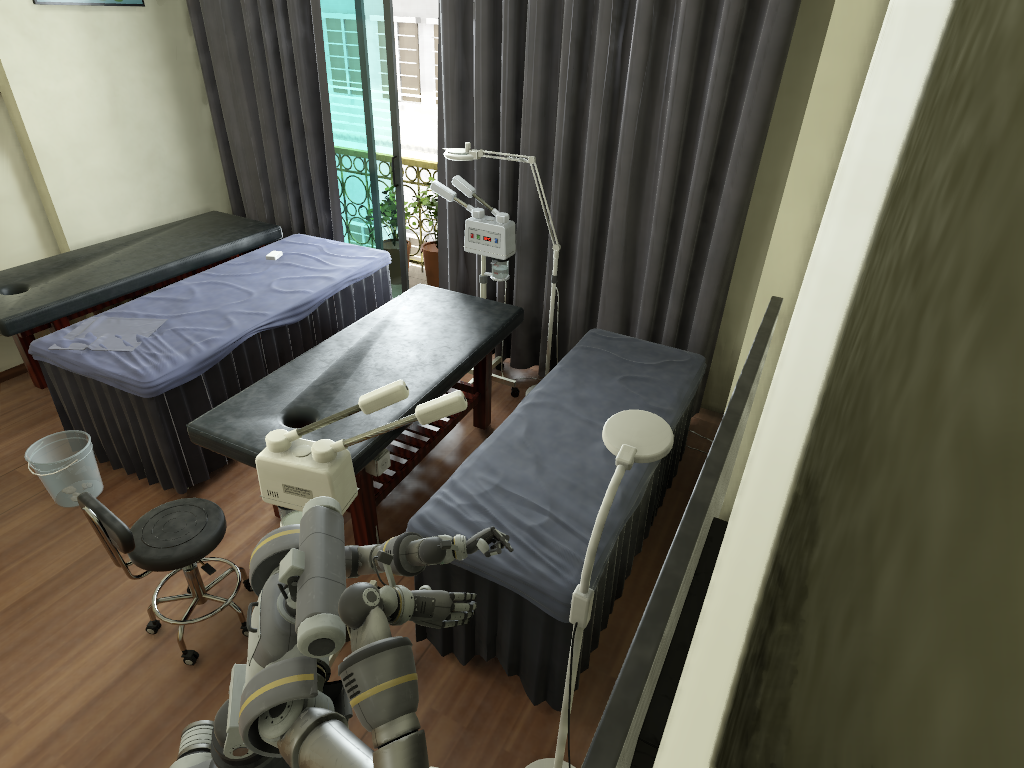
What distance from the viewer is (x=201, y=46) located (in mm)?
4371

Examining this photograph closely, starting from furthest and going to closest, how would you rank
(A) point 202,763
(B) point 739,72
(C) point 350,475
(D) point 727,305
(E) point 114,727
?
(D) point 727,305, (B) point 739,72, (E) point 114,727, (C) point 350,475, (A) point 202,763

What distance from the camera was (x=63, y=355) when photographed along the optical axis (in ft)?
9.648

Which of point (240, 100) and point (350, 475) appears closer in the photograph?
point (350, 475)

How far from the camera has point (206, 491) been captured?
3217mm

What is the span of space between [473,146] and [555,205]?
707 millimetres

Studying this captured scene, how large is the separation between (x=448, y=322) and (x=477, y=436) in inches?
29.42

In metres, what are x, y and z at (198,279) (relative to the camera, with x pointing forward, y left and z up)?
(3.760, 1.950, 0.650)

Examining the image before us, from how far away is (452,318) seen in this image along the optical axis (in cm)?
345.6

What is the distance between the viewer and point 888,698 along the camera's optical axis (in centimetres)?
38.5

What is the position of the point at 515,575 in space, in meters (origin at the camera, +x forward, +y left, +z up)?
(1.958, -0.011, -0.620)

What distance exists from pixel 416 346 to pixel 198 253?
6.493 ft

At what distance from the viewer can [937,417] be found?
468 millimetres

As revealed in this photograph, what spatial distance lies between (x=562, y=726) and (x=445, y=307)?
2.398 m

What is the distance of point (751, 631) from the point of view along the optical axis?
144.4 cm

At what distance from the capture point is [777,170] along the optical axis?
3210 millimetres

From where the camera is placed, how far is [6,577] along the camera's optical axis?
2705 mm

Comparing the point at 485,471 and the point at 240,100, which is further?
the point at 240,100

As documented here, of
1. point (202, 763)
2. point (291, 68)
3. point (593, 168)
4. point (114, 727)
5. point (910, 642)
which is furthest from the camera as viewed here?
point (291, 68)

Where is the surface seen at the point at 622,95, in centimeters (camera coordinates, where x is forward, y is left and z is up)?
(329.0, -60.1, 157.0)

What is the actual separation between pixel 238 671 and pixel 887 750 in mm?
1376

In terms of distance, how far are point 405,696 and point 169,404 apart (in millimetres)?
2514
